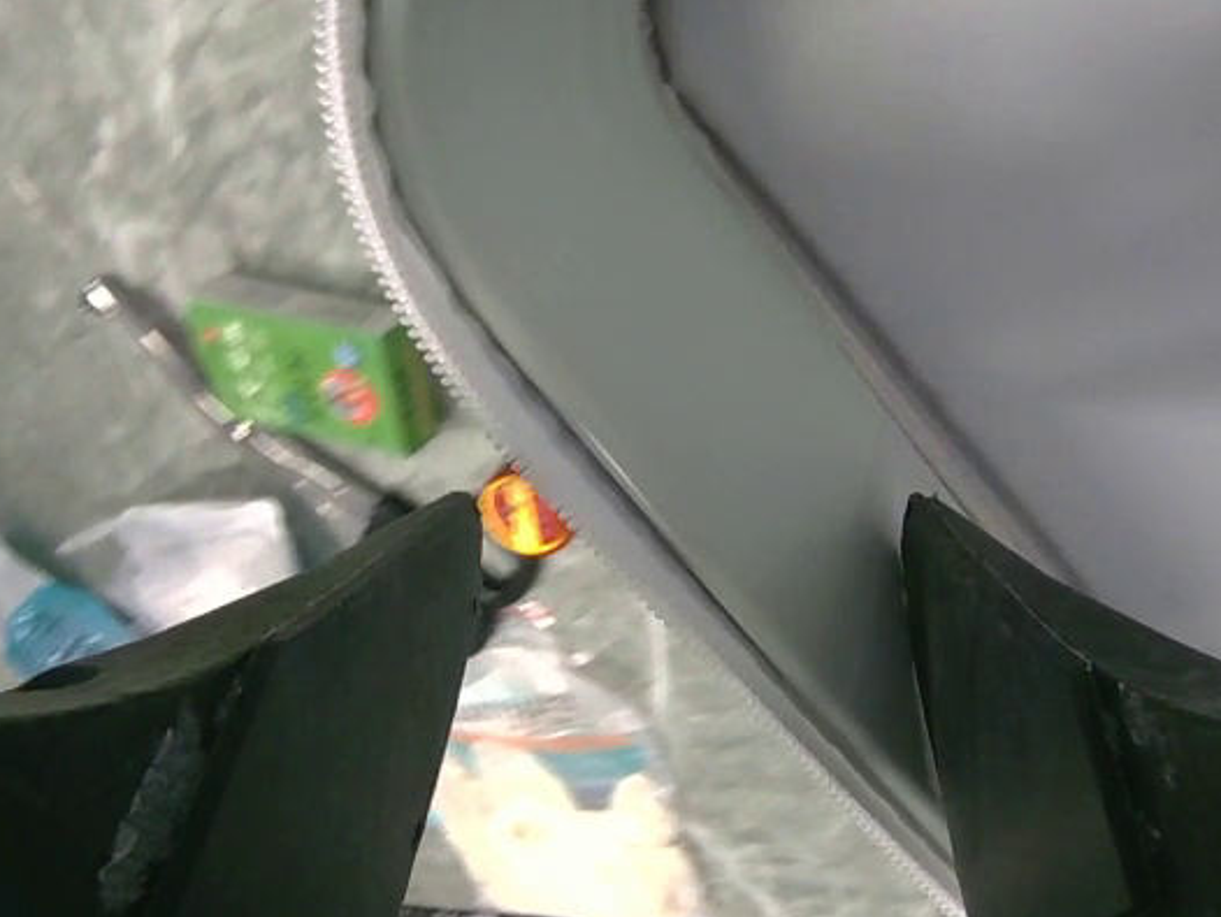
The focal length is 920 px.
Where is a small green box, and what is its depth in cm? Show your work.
Location: (312, 365)
Opposite edges: (194, 338), (439, 391)
Size in pixels = sqrt((439 - 194)^2 + (391 - 338)^2) = 251 px
Actual size ≈ 6.2 cm
Distance = focal length * actual size / size in pixels = 920 * 6.2 / 251 = 22.7 cm
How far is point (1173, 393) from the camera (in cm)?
16.1
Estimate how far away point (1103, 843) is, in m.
0.07
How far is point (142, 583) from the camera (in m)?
0.30
